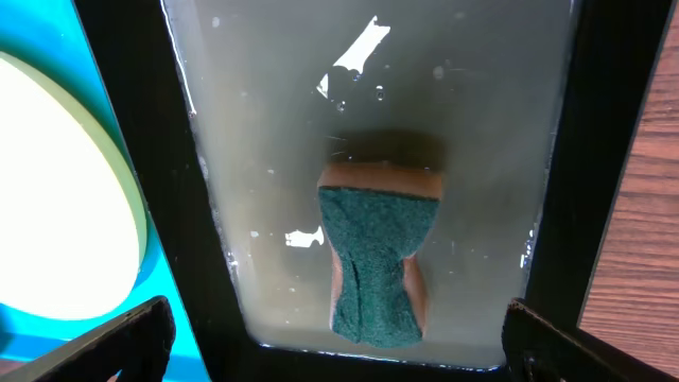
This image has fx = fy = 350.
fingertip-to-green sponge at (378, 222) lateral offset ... 1.8 cm right
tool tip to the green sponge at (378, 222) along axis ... 5.9 cm
